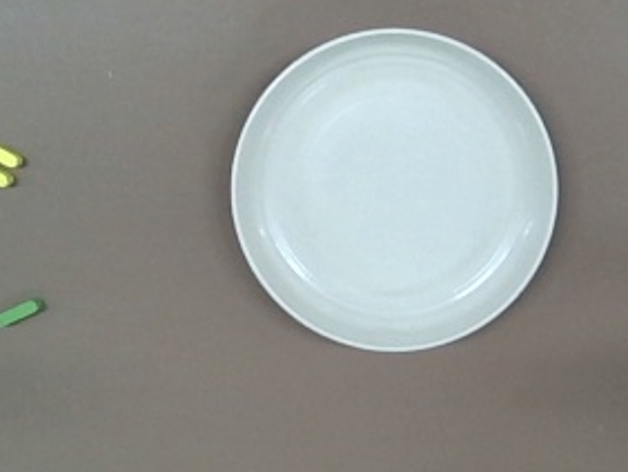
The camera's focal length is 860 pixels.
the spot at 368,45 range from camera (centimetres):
51.5
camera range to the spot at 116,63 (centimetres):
54.8
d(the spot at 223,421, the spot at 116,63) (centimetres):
24.4
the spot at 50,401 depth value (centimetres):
59.8
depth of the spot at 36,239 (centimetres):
57.6
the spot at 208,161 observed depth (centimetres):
55.4
